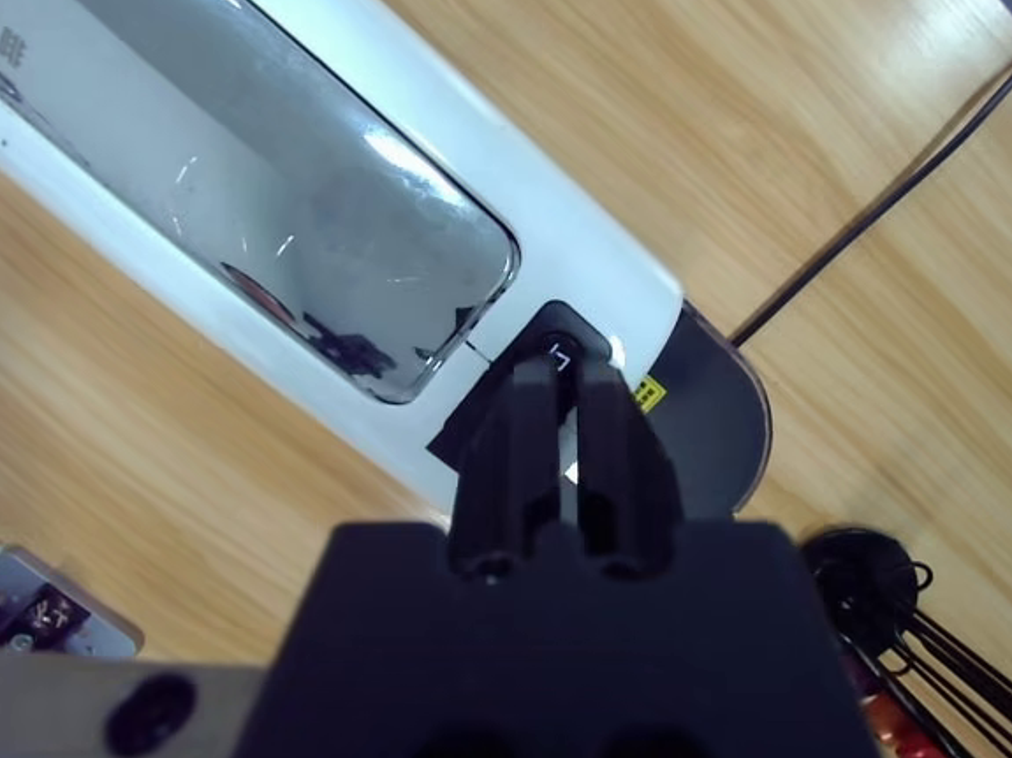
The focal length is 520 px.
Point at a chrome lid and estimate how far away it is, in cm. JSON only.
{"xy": [315, 245], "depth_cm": 11.7}
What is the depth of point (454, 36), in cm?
30.6
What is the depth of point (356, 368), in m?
0.123
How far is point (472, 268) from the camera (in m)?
0.114
